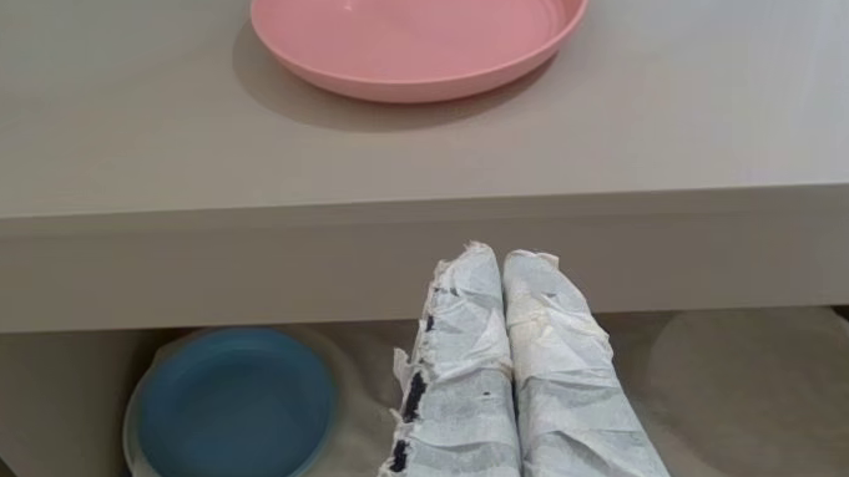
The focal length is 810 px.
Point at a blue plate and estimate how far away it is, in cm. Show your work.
Pixel: (239, 394)
Opposite edges: (137, 415), (333, 415)
Size in pixels = 333 - 137 = 196 px
Physical size: about 19.9 cm
Distance = focal length * physical size / size in pixels = 810 * 19.9 / 196 = 82.2 cm
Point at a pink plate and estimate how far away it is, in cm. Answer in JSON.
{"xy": [417, 8], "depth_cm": 51.5}
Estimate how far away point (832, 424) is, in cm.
78.5
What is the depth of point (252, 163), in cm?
42.6
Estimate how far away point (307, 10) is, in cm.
50.3
